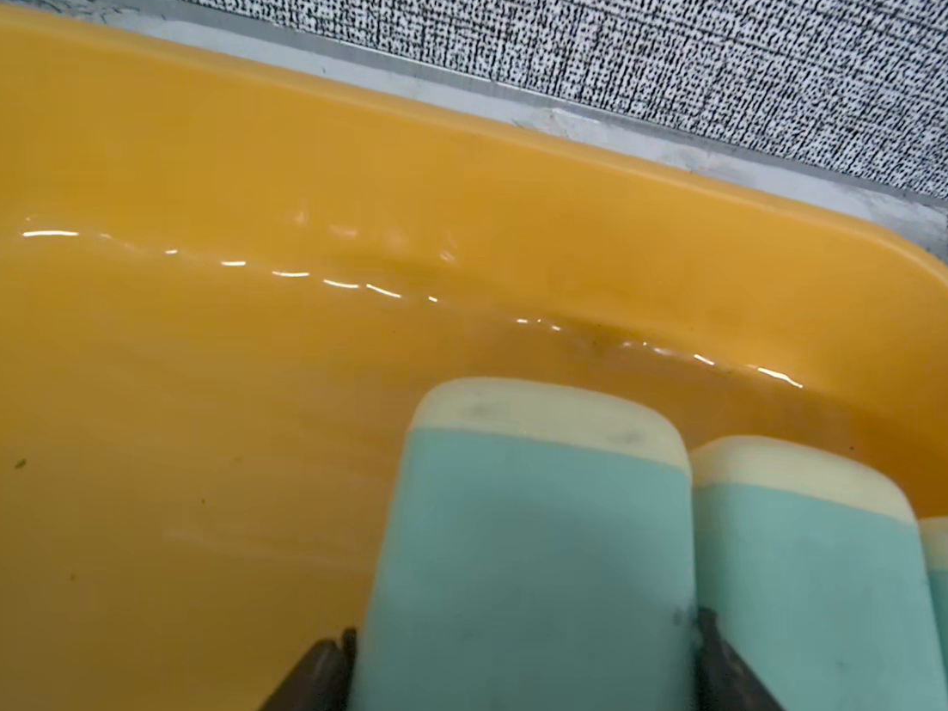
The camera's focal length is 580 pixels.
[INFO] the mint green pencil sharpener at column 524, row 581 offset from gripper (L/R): 0.002 m right
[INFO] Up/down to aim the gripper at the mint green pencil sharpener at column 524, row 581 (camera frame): up
